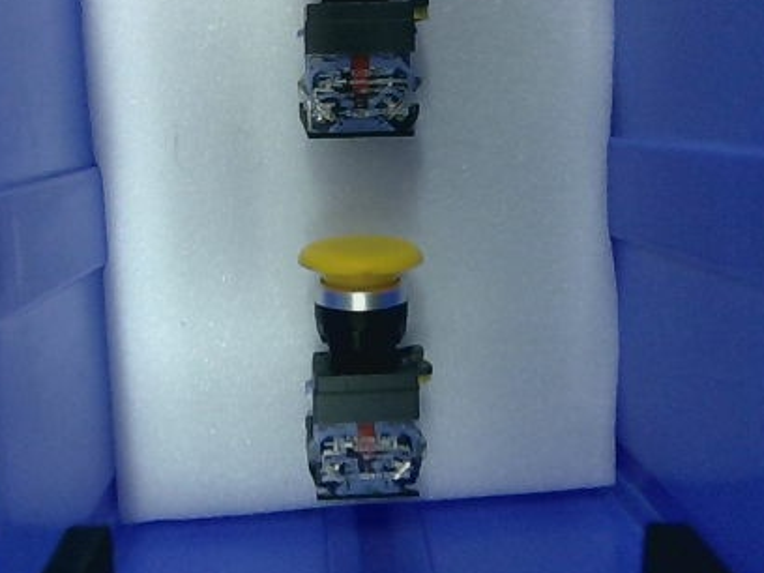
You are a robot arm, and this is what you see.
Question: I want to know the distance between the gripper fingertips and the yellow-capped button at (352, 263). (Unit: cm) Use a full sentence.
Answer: From the fingertips, the distance to the yellow-capped button at (352, 263) comes to 11.2 centimeters.

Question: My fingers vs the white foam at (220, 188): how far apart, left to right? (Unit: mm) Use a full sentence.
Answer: To be in line with the white foam at (220, 188), the fingertips should slide 46 millimeters to the left.

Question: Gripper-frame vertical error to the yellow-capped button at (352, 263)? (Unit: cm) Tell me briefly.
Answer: Move the gripper 3.6 centimeters up.

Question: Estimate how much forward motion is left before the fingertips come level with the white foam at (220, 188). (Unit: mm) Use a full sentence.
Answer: Moving straight along its axis, the tool tip reaches the level of the white foam at (220, 188) after 134 millimeters.

